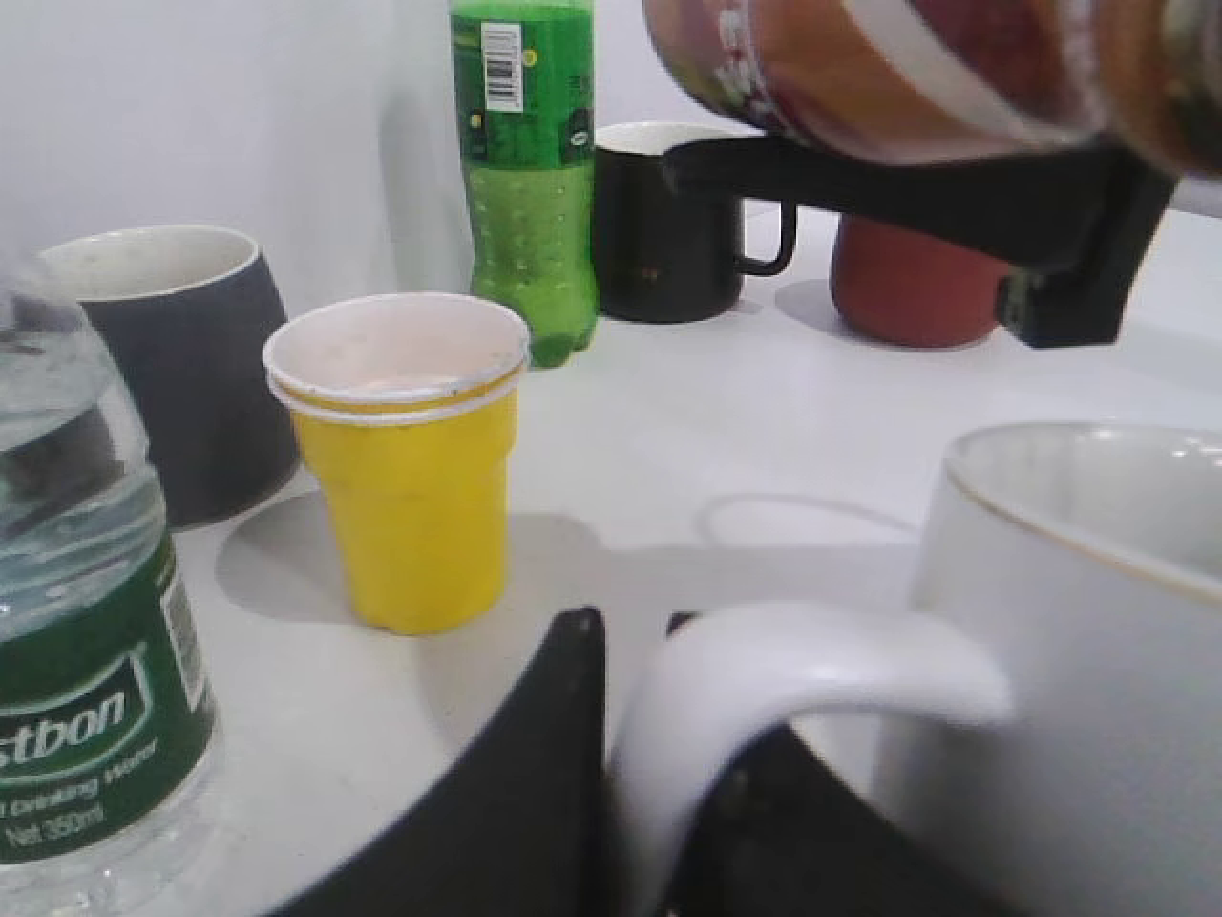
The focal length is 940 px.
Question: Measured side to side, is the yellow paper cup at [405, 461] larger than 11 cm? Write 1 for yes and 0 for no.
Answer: 0

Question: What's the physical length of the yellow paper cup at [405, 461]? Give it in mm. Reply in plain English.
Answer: Physically, the yellow paper cup at [405, 461] is about 101 mm in length.

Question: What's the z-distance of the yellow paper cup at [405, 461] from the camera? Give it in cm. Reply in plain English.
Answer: The depth of the yellow paper cup at [405, 461] is 24.1 cm.

